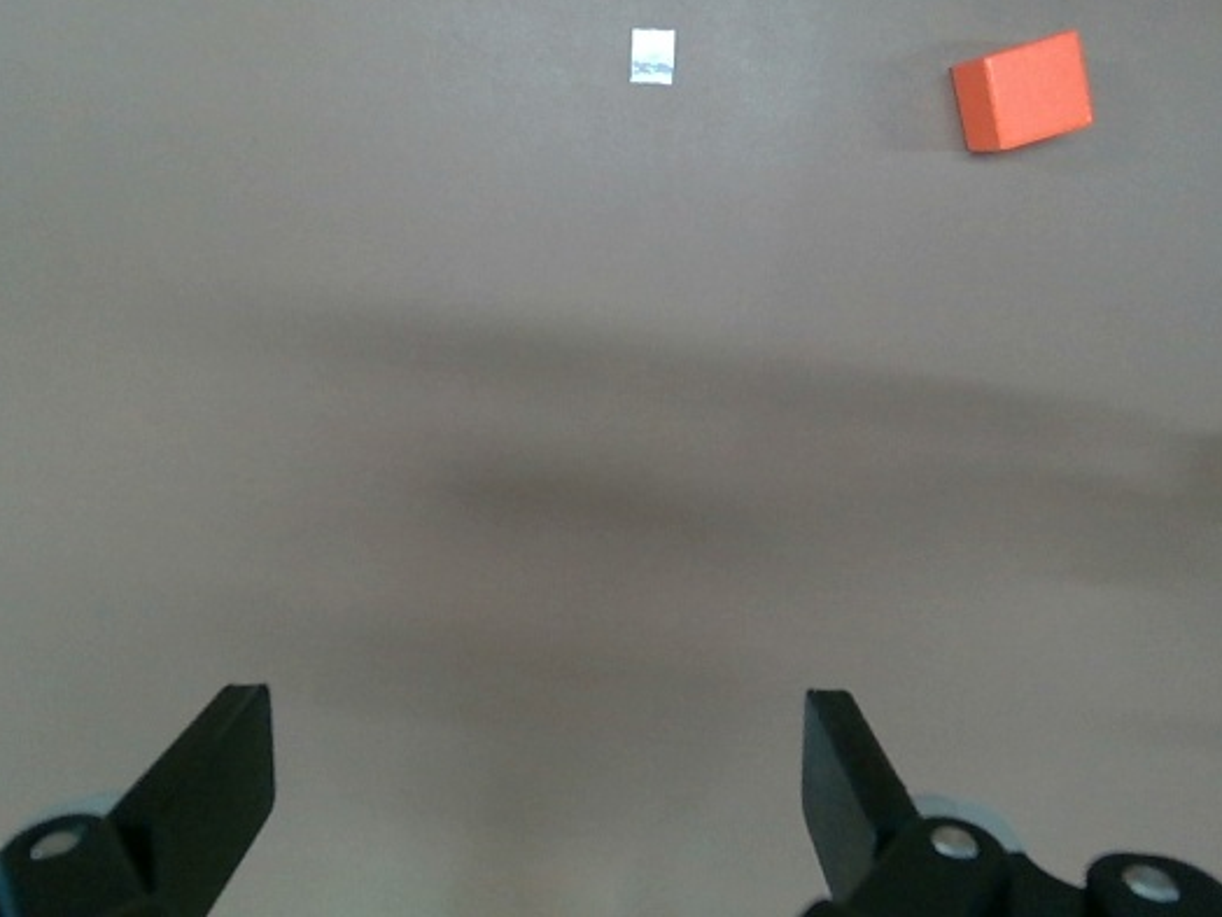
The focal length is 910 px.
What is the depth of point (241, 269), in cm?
53.8
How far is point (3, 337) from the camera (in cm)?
55.1
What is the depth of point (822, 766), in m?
0.139
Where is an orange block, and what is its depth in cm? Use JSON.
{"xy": [1022, 94], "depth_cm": 45.9}
